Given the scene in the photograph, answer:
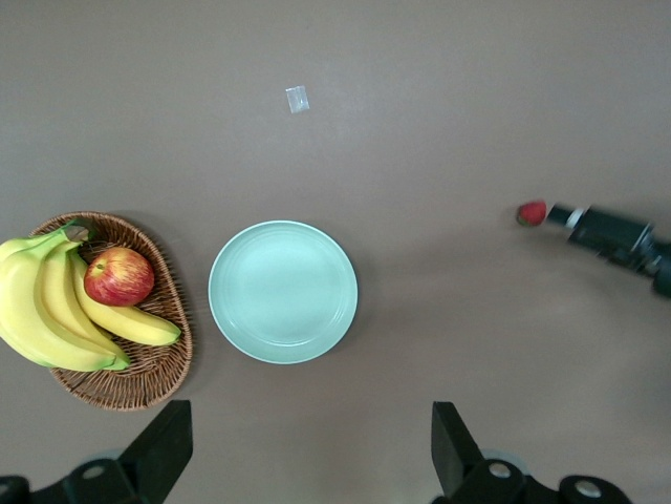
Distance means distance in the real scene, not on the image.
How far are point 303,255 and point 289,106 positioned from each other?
0.192 meters

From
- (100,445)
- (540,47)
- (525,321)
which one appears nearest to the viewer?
(540,47)

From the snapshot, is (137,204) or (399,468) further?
(399,468)

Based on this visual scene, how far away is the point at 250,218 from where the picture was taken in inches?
21.38

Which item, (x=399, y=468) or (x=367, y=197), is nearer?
(x=367, y=197)

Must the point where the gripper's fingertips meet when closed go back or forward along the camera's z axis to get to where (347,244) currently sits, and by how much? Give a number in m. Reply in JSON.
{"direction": "forward", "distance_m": 0.386}

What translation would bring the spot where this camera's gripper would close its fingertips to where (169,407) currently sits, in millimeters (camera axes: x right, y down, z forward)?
(-49, -9, -23)

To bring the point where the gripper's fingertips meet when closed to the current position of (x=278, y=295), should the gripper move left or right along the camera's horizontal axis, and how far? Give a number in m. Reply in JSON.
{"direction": "left", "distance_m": 0.073}

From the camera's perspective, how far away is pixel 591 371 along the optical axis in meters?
0.587

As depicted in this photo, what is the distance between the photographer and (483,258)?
555mm

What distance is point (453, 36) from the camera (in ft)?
1.638

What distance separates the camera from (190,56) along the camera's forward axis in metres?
0.503

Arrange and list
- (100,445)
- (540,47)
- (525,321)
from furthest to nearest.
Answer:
(100,445) → (525,321) → (540,47)

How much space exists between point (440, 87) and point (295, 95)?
0.184 metres

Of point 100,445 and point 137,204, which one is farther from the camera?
point 100,445

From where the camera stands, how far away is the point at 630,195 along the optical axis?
538 millimetres

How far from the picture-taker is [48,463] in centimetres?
61.7

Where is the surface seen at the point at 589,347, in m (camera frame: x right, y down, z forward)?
(0.361, 0.130, 0.580)

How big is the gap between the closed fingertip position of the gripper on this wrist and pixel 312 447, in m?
0.501

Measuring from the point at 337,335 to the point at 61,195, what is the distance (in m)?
0.413

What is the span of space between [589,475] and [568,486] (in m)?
0.677

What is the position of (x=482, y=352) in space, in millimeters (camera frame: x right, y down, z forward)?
(207, 137, 581)

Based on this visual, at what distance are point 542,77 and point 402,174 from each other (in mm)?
213

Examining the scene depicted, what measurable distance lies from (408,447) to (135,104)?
61.2 cm

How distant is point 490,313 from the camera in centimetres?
57.0

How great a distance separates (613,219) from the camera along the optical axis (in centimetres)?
44.5

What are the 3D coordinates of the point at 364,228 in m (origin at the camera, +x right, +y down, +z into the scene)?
(0.034, -0.038, 0.546)
